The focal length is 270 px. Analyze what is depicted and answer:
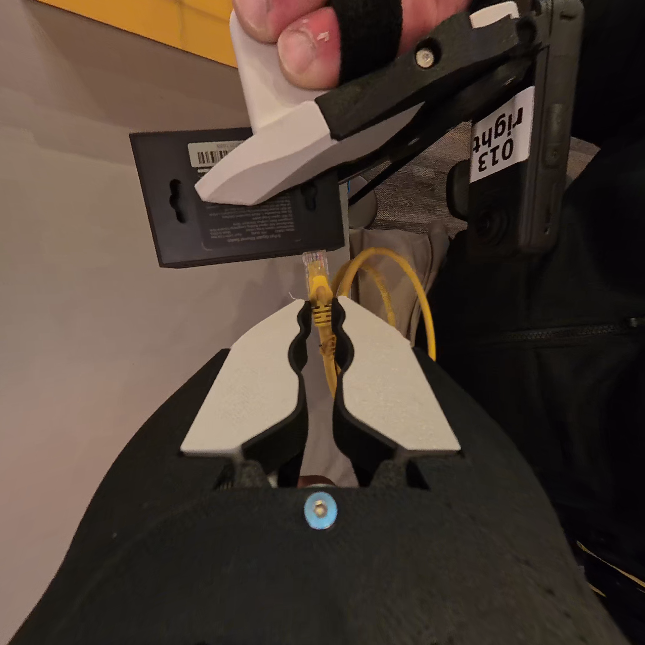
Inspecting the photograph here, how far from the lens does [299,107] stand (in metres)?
0.091

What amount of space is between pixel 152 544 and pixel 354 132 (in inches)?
4.78

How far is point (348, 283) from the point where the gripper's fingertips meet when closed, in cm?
2.7

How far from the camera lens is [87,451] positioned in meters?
0.251

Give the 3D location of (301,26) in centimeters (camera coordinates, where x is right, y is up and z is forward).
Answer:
(-0.7, 9.4, 8.6)

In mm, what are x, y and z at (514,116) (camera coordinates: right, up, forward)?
(92, 99, 129)

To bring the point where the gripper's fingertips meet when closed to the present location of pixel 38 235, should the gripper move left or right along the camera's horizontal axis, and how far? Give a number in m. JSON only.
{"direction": "left", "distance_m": 0.249}

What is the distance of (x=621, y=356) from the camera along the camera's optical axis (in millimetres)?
218

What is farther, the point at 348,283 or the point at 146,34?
the point at 146,34

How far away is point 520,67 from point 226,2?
0.839 feet

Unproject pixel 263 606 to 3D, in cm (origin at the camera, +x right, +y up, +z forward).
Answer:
(-0.8, -4.1, 3.9)

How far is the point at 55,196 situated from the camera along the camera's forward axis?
241 mm

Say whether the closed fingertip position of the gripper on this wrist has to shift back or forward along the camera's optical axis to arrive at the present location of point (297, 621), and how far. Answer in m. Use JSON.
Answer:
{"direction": "back", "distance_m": 0.105}

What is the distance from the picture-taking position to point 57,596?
43 mm

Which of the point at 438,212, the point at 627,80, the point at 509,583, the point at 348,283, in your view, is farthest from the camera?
the point at 438,212

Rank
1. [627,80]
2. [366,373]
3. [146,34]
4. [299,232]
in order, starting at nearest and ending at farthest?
[366,373]
[299,232]
[627,80]
[146,34]

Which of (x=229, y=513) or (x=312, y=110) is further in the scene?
(x=312, y=110)

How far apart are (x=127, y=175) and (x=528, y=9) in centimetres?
31.0

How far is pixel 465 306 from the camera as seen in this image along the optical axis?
1.028ft

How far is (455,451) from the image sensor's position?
0.205ft

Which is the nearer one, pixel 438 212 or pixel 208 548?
pixel 208 548

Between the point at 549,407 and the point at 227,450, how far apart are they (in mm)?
296

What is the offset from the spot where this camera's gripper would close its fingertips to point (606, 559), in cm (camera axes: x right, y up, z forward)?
(39.2, -33.7, 23.1)

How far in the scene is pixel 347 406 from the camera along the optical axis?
7.2 centimetres

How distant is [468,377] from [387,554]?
0.300 m

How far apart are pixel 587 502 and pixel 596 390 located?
0.109 metres

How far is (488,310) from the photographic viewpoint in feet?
0.950
